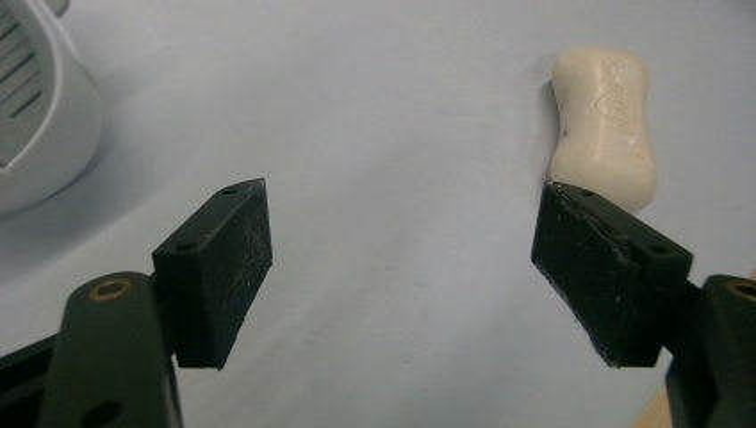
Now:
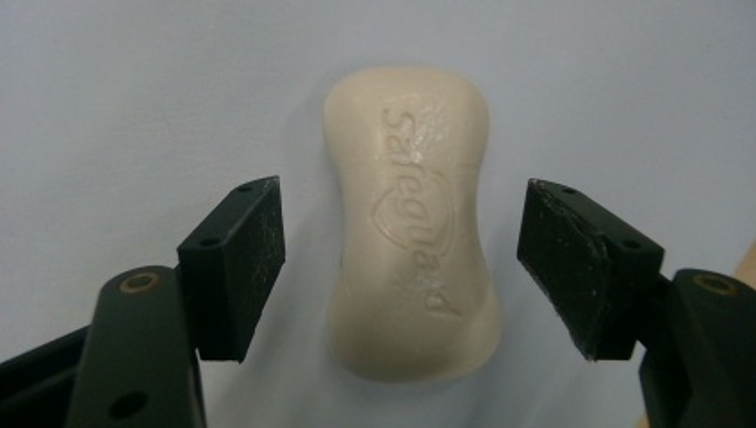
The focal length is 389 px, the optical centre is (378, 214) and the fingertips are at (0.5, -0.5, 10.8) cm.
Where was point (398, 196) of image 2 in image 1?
[610, 98]
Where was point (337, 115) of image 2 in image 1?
[569, 61]
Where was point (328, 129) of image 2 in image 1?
[563, 67]
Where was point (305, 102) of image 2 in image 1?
[530, 67]
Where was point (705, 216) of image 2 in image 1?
out of view
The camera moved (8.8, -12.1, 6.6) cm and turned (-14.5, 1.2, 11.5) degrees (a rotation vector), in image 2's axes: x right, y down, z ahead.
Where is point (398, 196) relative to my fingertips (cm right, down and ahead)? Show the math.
Match in image 1: (610, 98)
Lens distortion: small
With the camera's turn undone = (610, 98) rotated by (14.5, -1.2, -11.5) degrees = (588, -69)
Disparity in y = -69 − 196 = -265 px
Pixels from centre = -69 − 214 = -283 px
Depth = (focal length × move down − pixels from centre × move ahead) ÷ disparity = (389 × (-12.1) − (-283) × 6.6) ÷ (-265) = (-4706.9 − (-1867.8)) ÷ (-265) = -2839.1 ÷ (-265) = 10.7 cm
Right of the camera = (x − centre x) × depth ÷ focal length = (398 − 378) × 10.7 ÷ 389 = 0.6 cm
Down from the camera = (y − centre y) × depth ÷ focal length = (196 − 214) × 10.7 ÷ 389 = -0.5 cm
Offset = (right, down, depth) − fingertips = (0.6, -0.5, 10.7) − (0.5, -0.5, 10.8) = (0.1, 0.0, -0.1) cm
Would closing now pinch that exact spot? yes
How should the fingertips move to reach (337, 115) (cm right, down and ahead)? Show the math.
Match in image 1: (569, 61)
Lens distortion: small
With the camera's turn undone = (569, 61) rotated by (14.5, -1.2, -11.5) degrees = (539, -108)
Disparity in y = -108 − 115 = -223 px
Pixels from centre = -108 − 214 = -322 px
Depth = (focal length × move down − pixels from centre × move ahead) ÷ disparity = (389 × (-12.1) − (-322) × 6.6) ÷ (-223) = (-4706.9 − (-2125.2)) ÷ (-223) = -2581.7 ÷ (-223) = 11.6 cm
Right of the camera = (x − centre x) × depth ÷ focal length = (337 − 378) × 11.6 ÷ 389 = -1.2 cm
Down from the camera = (y − centre y) × depth ÷ focal length = (115 − 214) × 11.6 ÷ 389 = -3.0 cm
Offset = (right, down, depth) − fingertips = (-1.2, -3.0, 11.6) − (0.5, -0.5, 10.8) = (-1.7, -2.5, 0.8) cm
Would closing now pinch that exact spot? no
